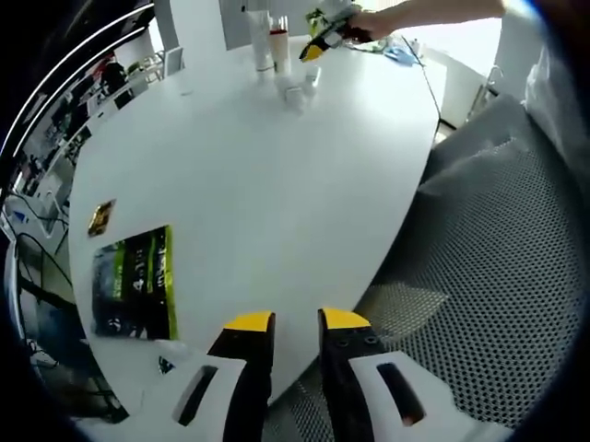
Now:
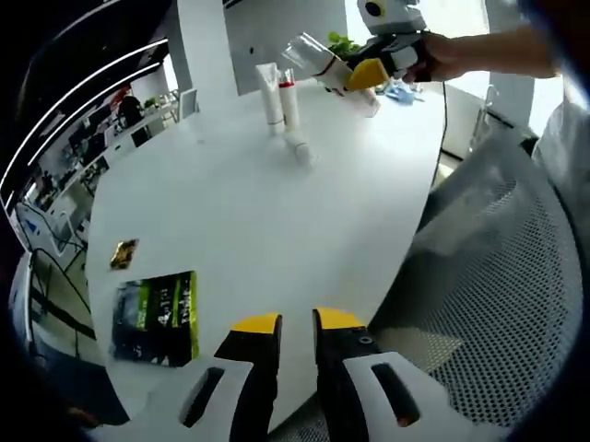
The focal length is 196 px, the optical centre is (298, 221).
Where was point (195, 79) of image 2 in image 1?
[182, 38]
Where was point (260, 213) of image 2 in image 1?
[244, 157]
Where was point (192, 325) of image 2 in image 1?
[167, 289]
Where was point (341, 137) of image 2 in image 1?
[336, 86]
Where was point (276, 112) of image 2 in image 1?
[265, 59]
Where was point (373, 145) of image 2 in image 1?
[371, 97]
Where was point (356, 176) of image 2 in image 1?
[352, 123]
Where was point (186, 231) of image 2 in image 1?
[163, 183]
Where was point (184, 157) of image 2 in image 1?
[166, 110]
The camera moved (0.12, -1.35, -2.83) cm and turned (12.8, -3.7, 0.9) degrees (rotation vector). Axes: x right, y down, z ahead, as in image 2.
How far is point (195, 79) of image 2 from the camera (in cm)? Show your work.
In image 1: (182, 38)
Lens distortion: too large to triangulate
Estimated depth: about 187.4 cm
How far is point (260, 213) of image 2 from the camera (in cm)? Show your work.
In image 1: (244, 157)
Lens distortion: small
Without the rotation = (244, 157) rotated by (-12.8, 3.7, -0.9) degrees = (259, 204)
Disparity in y = 204 - 213 = -9 px, too small to triangulate
Estimated depth: about 26.8 cm
